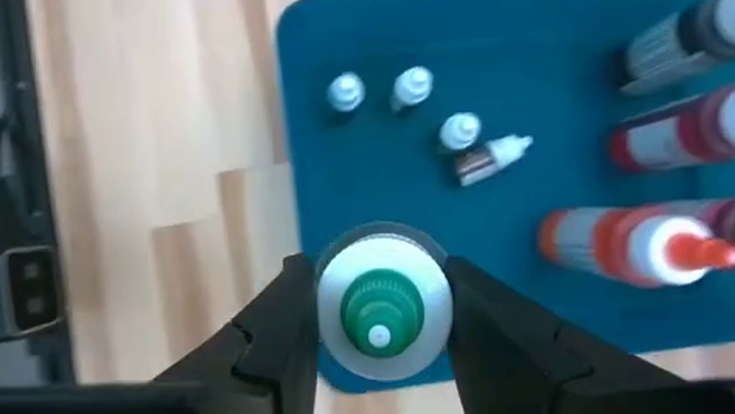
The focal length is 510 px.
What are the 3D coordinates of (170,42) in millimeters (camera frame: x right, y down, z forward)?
(-119, -98, 290)

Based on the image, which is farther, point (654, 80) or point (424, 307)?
point (654, 80)

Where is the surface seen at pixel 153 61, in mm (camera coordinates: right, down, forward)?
(-129, -87, 289)

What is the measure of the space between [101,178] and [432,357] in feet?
0.84

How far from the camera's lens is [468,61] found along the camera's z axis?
30.7cm

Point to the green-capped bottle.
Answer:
(375, 307)

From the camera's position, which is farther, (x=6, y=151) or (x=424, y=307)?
(x=6, y=151)

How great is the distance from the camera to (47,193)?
0.920ft

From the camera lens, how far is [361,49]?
0.29 m

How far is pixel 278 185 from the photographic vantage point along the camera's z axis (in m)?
0.29

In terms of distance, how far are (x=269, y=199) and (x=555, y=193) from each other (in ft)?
0.56

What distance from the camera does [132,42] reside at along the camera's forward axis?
288 millimetres

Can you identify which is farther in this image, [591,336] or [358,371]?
[358,371]

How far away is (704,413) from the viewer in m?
0.04

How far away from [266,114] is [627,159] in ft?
0.69

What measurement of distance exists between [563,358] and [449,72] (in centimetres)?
26.1

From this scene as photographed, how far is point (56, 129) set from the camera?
0.927 ft

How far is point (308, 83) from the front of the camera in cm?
29.6
